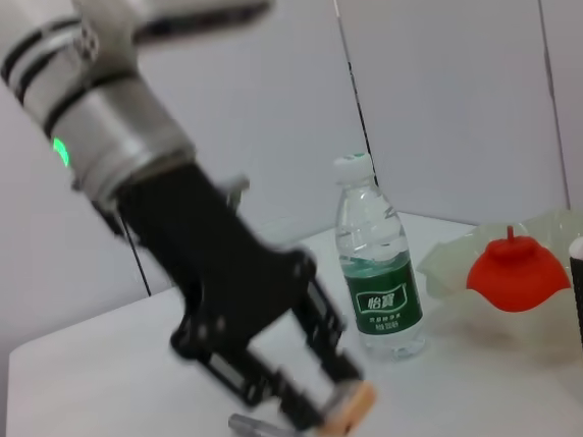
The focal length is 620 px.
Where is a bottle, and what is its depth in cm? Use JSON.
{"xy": [376, 258], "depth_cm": 49.9}
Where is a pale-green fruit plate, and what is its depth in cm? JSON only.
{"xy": [454, 265], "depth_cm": 60.2}
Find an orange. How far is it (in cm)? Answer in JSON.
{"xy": [519, 277], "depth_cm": 51.6}
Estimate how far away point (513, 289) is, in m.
0.515
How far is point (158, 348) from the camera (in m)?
0.699
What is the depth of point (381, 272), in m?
0.500
